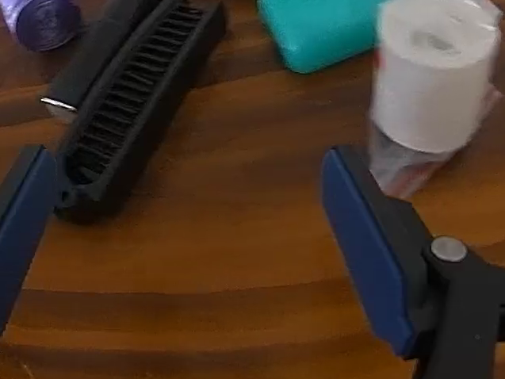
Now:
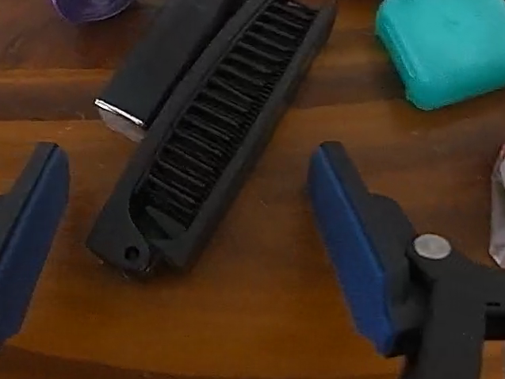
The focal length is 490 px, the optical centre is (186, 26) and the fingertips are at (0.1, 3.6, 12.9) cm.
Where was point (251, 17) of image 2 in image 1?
[154, 24]
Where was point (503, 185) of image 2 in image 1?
[374, 122]
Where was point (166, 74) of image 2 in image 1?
[90, 73]
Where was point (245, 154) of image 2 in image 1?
[145, 120]
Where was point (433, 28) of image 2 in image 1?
[300, 7]
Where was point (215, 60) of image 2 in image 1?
[125, 59]
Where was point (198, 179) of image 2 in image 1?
[114, 142]
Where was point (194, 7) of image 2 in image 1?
[112, 24]
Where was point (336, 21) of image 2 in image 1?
[230, 17]
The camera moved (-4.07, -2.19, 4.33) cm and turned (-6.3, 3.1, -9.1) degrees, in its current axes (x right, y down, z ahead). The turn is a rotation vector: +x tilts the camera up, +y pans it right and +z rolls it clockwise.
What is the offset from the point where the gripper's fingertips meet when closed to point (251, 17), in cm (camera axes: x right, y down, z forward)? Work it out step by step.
Match in image 1: (154, 24)
Lens distortion: small
With the camera's turn undone = (154, 24) rotated by (6.3, -3.1, 9.1) degrees = (132, -37)
Shift in x = 132 - 251 = -119 px
Pixels from centre = 132 - 186 = -54 px
Depth = (focal length * move right - pixels from centre * move ahead) / shift = (490 * (-4.07) - (-54) * 4.33) / (-119) = (-1994.3 - (-233.82)) / (-119) = -1760.48 / (-119) = 14.8 cm
Right of the camera = (x - centre x) * depth / focal length = (251 - 186) * 14.8 / 490 = 2.0 cm
Down from the camera = (y - centre y) * depth / focal length = (17 - 26) * 14.8 / 490 = -0.3 cm
Offset = (right, down, depth) - fingertips = (2.0, -0.3, 14.8) - (0.1, 3.6, 12.9) = (1.9, -3.9, 1.9) cm
If I closed now, would that point be between the fingertips? no
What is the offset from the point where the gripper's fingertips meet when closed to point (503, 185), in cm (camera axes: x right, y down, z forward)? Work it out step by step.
Match in image 1: (374, 122)
Lens distortion: too large to triangulate
Depth by eye: about 11.7 cm
Right of the camera: about 9.3 cm
Down from the camera: about 4.7 cm
Offset = (right, down, depth) - fingertips = (9.3, 4.7, 11.7) - (0.1, 3.6, 12.9) = (9.2, 1.1, -1.2) cm
If I closed now, would that point be between the fingertips? no
